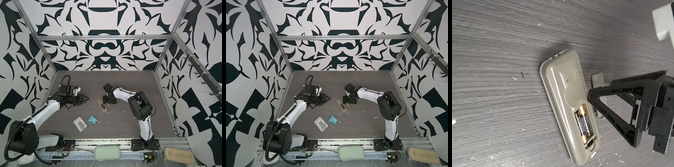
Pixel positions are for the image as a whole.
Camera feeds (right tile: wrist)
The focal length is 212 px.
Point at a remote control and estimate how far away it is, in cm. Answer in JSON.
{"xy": [568, 108], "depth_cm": 23.3}
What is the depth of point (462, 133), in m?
0.173
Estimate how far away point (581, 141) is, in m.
0.253
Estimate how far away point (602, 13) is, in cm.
28.6
